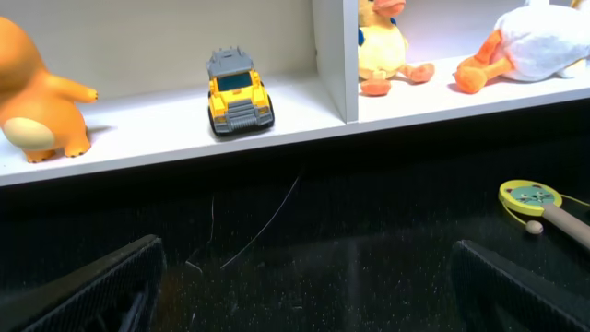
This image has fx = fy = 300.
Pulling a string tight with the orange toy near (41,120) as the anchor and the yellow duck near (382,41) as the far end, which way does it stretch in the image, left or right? right
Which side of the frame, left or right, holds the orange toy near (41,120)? left
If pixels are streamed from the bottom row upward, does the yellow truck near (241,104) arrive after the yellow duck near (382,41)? no
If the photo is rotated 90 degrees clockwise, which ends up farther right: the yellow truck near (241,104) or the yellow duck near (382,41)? the yellow duck
